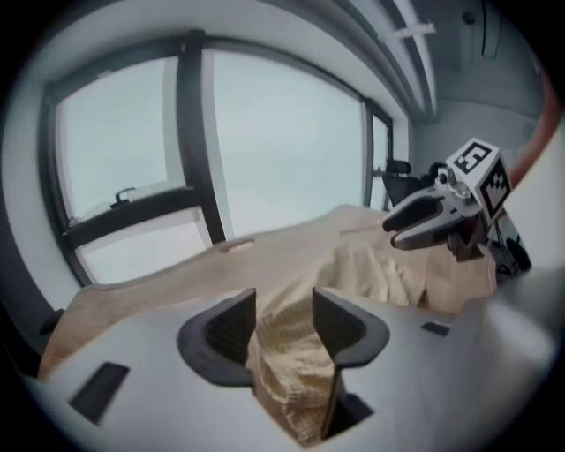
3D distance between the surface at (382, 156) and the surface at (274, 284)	2.392 m
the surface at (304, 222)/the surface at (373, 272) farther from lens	the surface at (304, 222)
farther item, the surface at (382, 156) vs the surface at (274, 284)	the surface at (382, 156)
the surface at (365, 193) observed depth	1.478 m
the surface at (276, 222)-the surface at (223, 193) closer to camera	the surface at (223, 193)
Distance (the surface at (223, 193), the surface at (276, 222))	0.413 m
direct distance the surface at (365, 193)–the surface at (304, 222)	1.359 m
